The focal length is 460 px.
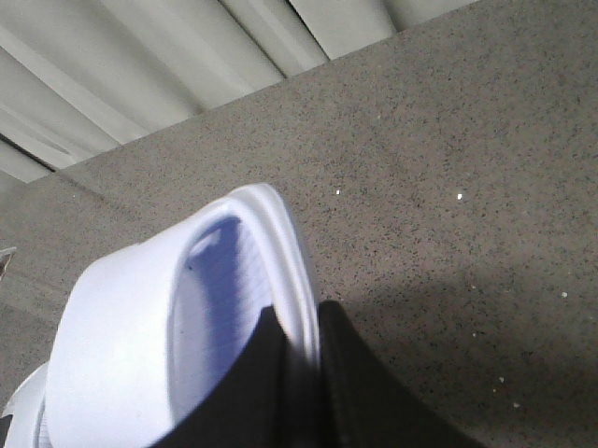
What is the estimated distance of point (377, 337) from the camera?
1.235 ft

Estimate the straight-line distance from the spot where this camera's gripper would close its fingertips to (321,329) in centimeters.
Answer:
2.1

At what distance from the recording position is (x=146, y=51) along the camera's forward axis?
26.13 inches

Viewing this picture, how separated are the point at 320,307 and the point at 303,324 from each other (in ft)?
0.04

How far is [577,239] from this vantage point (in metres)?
0.33

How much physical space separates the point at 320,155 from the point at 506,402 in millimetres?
321

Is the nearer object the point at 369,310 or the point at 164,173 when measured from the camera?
the point at 369,310

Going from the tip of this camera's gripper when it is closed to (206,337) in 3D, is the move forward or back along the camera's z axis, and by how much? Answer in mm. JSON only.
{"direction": "forward", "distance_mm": 49}

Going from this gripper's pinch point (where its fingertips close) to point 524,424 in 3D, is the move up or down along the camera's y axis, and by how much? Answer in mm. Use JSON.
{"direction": "down", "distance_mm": 100}

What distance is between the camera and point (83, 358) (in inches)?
5.97

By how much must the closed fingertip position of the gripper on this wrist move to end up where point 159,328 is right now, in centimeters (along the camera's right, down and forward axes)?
(-4.4, 0.3, 2.3)

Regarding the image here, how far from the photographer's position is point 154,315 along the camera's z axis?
0.471ft

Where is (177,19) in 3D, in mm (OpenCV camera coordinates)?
(-164, -255, 601)

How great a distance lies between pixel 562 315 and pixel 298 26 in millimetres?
446

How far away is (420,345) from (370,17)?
0.39 meters

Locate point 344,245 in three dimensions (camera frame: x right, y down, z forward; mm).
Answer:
(41, 30, 445)

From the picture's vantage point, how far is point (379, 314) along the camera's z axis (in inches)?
15.18

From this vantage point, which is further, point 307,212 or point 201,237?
point 307,212

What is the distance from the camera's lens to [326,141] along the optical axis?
0.54 m

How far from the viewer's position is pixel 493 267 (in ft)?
1.16

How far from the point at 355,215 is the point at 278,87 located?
288mm

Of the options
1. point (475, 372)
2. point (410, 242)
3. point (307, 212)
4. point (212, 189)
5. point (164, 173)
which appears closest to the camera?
point (475, 372)

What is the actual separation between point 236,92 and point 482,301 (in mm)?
496

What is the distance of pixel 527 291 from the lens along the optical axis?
0.33 m

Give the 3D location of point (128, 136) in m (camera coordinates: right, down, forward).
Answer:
(-0.312, -0.139, 0.824)

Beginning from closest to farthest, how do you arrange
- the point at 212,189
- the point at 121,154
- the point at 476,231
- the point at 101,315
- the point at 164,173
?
the point at 101,315 < the point at 476,231 < the point at 212,189 < the point at 164,173 < the point at 121,154

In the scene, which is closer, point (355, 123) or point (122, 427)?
point (122, 427)
